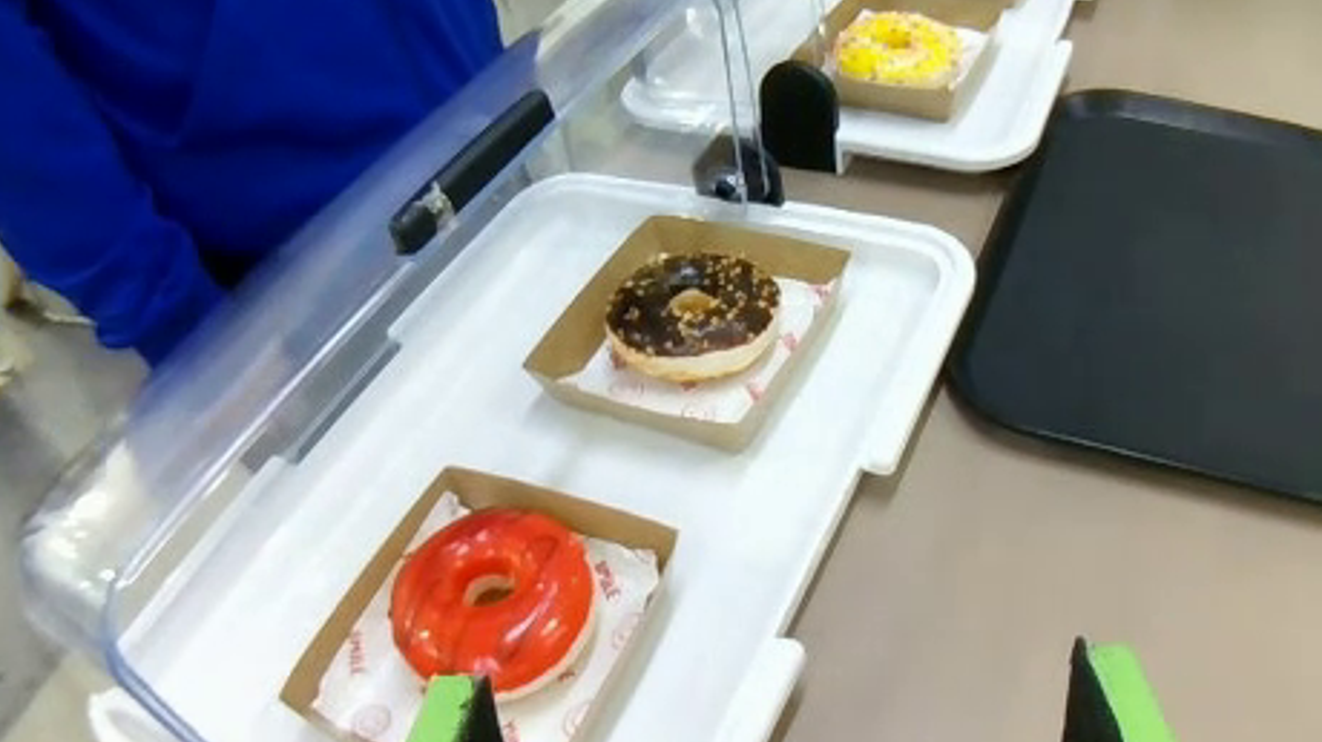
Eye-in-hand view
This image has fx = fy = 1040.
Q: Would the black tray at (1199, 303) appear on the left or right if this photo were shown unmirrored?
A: right
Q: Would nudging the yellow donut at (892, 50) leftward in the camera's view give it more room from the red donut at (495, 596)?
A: no
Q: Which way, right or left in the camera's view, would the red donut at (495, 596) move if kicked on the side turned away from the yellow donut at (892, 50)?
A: right
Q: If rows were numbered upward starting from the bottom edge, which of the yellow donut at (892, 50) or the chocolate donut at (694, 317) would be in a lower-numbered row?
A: the chocolate donut
